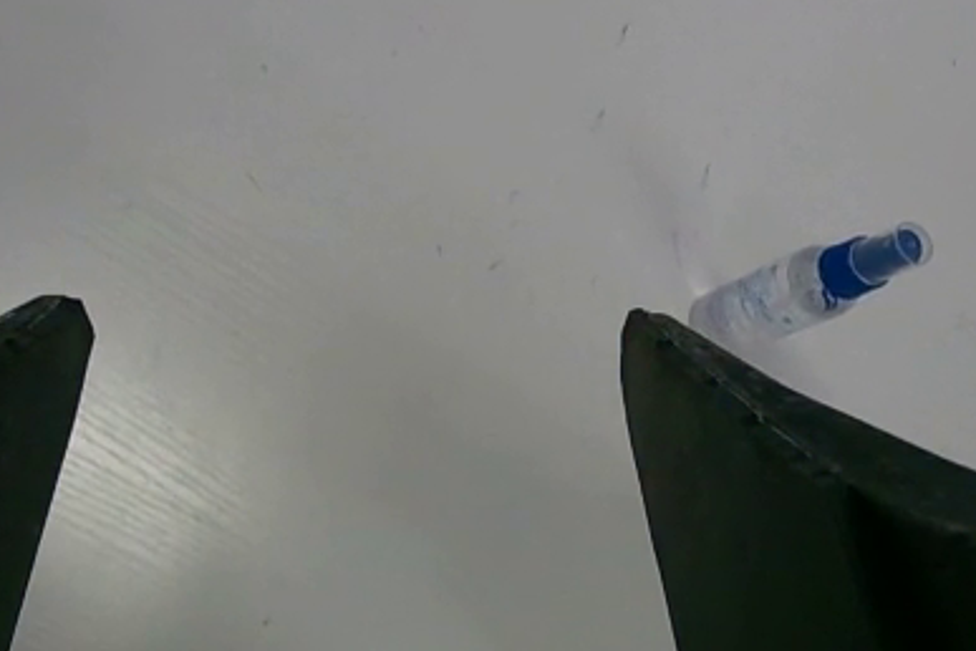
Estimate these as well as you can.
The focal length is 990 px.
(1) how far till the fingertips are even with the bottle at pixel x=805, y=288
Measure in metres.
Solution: 0.154 m
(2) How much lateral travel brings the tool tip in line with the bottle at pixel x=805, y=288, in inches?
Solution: 6.9 in right
